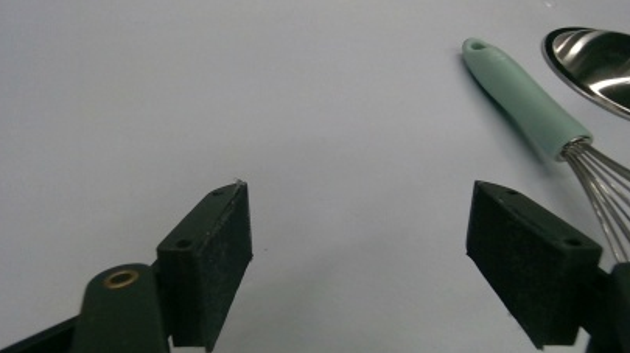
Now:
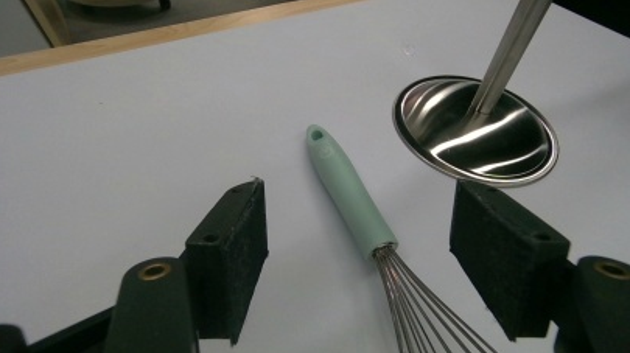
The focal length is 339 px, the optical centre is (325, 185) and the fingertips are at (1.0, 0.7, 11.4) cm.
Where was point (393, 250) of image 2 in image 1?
[587, 145]
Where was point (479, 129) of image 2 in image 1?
out of view
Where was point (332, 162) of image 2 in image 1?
[502, 66]
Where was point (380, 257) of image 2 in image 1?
[571, 154]
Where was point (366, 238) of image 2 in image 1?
[553, 132]
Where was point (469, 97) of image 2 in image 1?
out of view
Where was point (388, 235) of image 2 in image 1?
[578, 129]
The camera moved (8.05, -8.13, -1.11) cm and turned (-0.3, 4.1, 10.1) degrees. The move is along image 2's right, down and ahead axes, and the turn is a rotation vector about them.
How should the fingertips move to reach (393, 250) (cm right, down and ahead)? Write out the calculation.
Match in image 1: (587, 145)
Lens distortion: small
With the camera's turn undone = (587, 145) rotated by (0.3, -4.1, -10.1) degrees = (540, 104)
Disparity in x = 540 - 393 = 147 px
Pixels from centre = 540 - 325 = 215 px
Depth = (focal length * move right - pixels from centre * move ahead) / disparity = (339 * 8.05 - 215 * (-1.11)) / 147 = (2728.95 - (-238.65)) / 147 = 2967.6 / 147 = 20.2 cm
Right of the camera = (x - centre x) * depth / focal length = (393 - 325) * 20.2 / 339 = 4.1 cm
Down from the camera = (y - centre y) * depth / focal length = (250 - 185) * 20.2 / 339 = 3.9 cm
From the fingertips = (right, down, depth) - fingertips = (4.1, 3.9, 20.2) - (1.0, 0.7, 11.4) = (3.1, 3.2, 8.8) cm
Between the fingers? no
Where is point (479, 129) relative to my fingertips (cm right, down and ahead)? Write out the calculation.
Match in image 1: out of view, so can't triangulate
Depth ~ 29.2 cm
Right of the camera = (x - centre x) * depth / focal length = (479 - 325) * 29.2 / 339 = 13.3 cm
Down from the camera = (y - centre y) * depth / focal length = (129 - 185) * 29.2 / 339 = -4.8 cm
From the fingertips = (right, down, depth) - fingertips = (13.3, -4.8, 29.2) - (1.0, 0.7, 11.4) = (12.3, -5.5, 17.8) cm
Between the fingers? no
